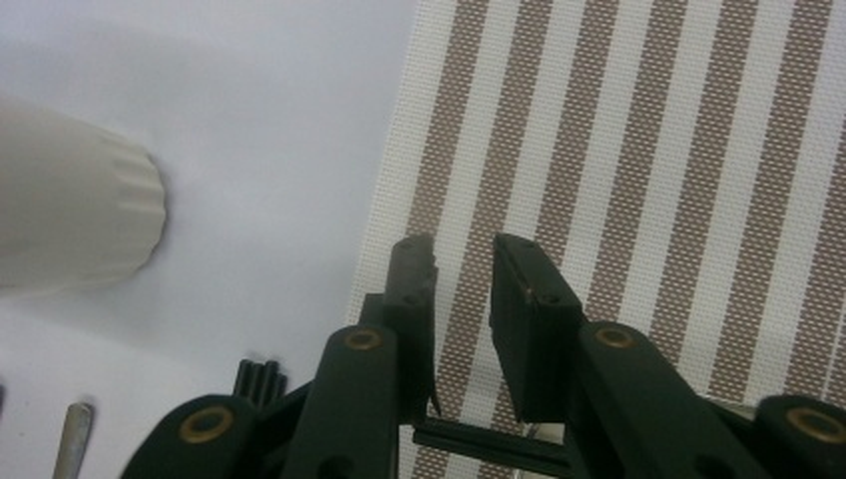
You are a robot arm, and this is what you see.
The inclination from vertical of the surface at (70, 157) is 1 degree.
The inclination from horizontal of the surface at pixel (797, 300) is 0 degrees.
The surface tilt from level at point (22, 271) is 88 degrees.
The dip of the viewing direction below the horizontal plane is 83 degrees.
